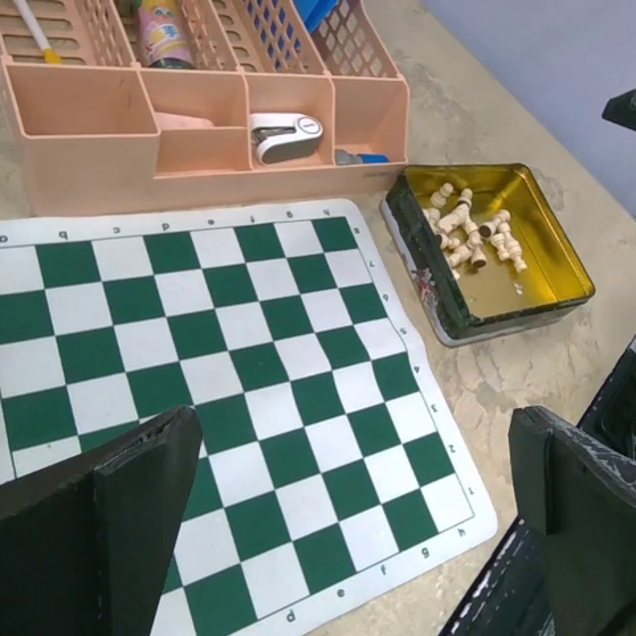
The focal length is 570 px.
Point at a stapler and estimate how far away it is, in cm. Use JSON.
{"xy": [286, 133], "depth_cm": 49.9}
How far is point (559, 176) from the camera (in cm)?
74.4
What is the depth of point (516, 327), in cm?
56.3
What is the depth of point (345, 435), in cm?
44.2
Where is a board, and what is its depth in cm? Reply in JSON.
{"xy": [216, 310], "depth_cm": 44.4}
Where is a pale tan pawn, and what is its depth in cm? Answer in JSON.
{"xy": [455, 219], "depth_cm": 58.4}
